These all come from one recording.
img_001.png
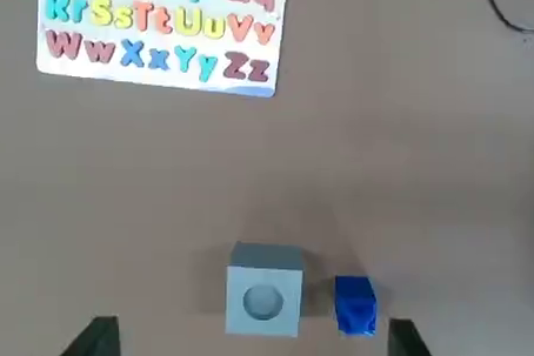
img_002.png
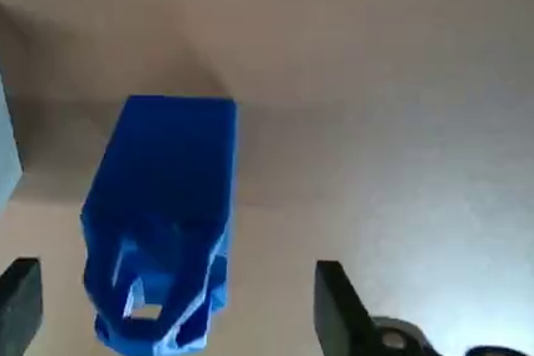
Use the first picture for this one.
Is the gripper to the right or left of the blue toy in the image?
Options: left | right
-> left
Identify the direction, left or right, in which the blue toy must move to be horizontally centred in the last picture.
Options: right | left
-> right
